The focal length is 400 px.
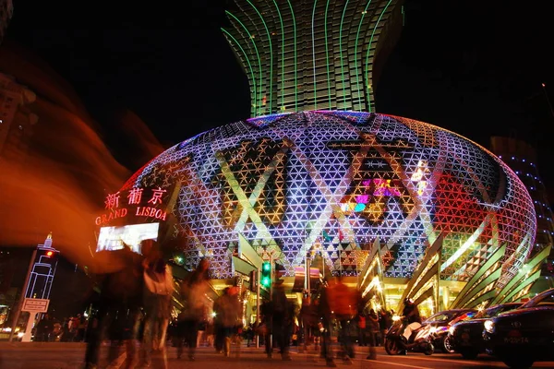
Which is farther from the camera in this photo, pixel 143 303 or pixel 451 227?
pixel 451 227

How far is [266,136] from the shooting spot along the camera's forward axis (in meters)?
47.8

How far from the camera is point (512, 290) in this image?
44.5 metres

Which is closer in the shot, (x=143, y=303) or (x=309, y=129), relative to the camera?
(x=143, y=303)

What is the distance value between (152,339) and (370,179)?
3802 centimetres

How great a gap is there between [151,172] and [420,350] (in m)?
44.0

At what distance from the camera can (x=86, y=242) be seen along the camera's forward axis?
170 ft

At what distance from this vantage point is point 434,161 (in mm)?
45750

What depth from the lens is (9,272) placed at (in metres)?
46.0

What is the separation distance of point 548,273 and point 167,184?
251ft

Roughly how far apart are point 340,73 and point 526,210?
33781mm

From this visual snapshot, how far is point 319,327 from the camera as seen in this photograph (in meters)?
14.7

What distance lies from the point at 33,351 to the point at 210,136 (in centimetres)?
4315

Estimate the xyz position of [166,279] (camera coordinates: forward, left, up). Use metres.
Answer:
(6.86, 1.90, -1.63)

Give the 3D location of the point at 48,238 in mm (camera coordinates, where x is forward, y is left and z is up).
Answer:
(62750, 36007, -8511)

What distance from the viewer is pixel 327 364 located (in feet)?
29.5

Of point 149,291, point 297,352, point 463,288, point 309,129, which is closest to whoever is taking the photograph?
point 149,291

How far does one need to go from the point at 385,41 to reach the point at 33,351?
7120 centimetres

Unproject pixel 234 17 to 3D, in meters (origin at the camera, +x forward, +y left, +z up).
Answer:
(72.56, 7.82, 30.37)

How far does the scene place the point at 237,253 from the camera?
4119 cm

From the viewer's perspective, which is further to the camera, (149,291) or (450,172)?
(450,172)

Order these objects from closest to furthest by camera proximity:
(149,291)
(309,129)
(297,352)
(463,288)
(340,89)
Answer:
(149,291) → (297,352) → (463,288) → (309,129) → (340,89)

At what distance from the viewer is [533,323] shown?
784cm
